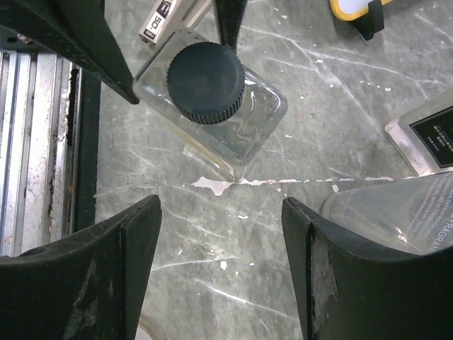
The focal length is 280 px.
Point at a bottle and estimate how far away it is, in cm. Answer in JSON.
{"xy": [225, 111], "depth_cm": 12.1}
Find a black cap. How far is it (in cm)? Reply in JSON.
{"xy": [205, 74], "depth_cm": 12.1}
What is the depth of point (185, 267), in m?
0.284
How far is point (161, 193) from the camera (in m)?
0.294
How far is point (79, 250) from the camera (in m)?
0.077
